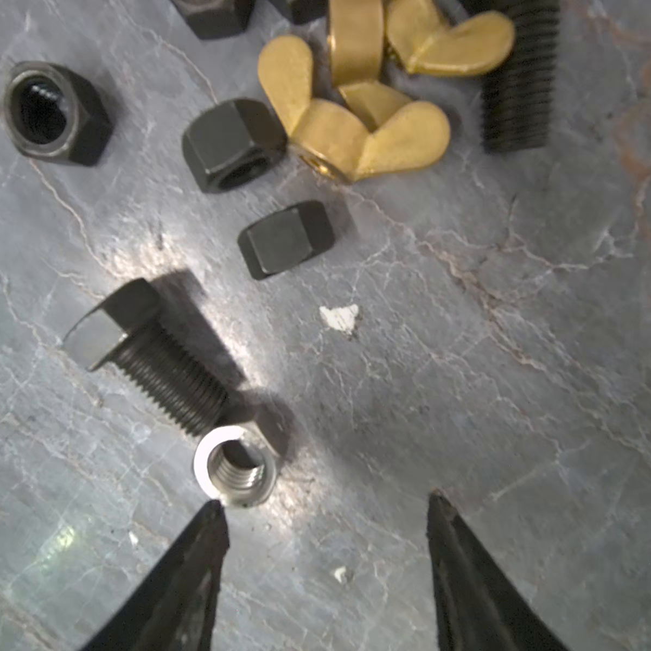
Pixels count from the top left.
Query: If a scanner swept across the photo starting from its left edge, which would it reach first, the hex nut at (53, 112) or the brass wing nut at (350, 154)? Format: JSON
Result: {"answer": "the hex nut"}
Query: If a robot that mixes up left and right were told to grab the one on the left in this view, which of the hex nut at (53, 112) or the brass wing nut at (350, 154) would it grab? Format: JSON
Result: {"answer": "the brass wing nut"}
